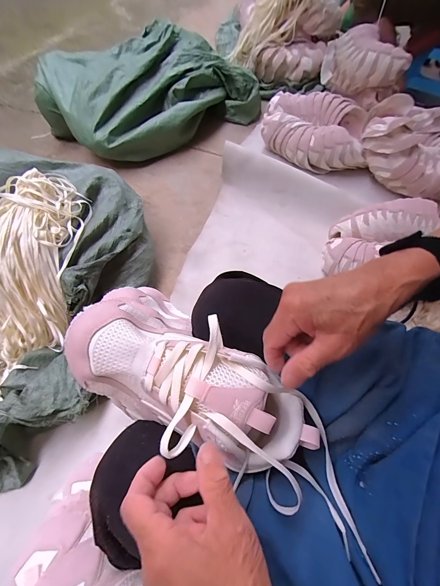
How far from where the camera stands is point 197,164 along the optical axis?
1148mm

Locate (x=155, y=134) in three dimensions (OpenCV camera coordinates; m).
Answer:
(-0.247, -0.604, 1.078)

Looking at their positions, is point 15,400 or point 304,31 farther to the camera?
point 304,31

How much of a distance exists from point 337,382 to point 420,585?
155mm

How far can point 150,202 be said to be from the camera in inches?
40.50

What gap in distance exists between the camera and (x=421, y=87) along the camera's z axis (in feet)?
4.178

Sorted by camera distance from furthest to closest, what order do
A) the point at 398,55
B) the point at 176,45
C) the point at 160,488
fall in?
the point at 176,45 > the point at 398,55 > the point at 160,488

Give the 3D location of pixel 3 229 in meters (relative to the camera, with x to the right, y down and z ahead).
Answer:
(-0.474, -0.139, 0.620)

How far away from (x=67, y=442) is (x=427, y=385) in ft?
2.379

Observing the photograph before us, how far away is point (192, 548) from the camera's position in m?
0.168

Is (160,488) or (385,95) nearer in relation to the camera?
(160,488)

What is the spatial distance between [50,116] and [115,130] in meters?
0.300

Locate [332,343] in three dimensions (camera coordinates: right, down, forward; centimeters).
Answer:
(8.8, 3.9, 22.2)

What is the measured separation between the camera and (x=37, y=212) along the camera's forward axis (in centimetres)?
64.0

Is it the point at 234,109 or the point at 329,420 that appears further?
the point at 234,109

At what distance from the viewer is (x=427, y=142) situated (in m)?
1.030

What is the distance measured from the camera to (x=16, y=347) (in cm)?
67.6

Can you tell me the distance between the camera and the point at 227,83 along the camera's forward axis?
1.241 m

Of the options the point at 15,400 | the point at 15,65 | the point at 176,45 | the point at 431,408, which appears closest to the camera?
the point at 431,408

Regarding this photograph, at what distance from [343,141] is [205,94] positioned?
631 mm

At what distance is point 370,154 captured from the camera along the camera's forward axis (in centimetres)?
102.1

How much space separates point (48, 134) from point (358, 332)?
1.539m

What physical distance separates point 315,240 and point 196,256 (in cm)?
39.9
